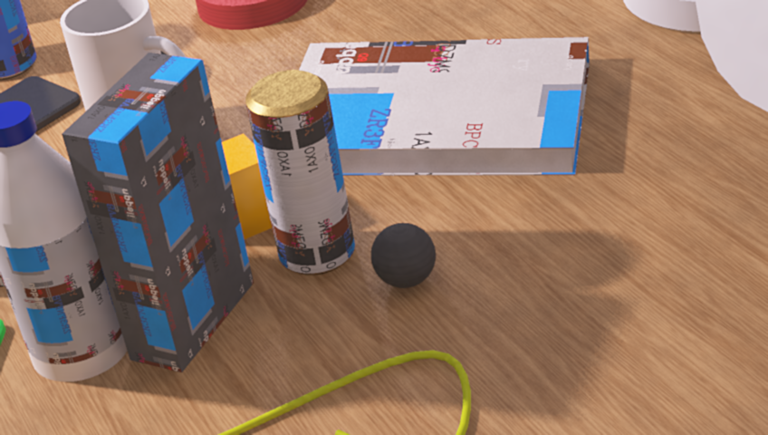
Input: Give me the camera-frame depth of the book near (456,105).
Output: 110.9 centimetres
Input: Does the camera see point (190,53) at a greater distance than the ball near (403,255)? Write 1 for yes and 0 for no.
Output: 1
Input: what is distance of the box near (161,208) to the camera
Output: 88.8 centimetres
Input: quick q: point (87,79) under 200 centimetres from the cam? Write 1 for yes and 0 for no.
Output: 1
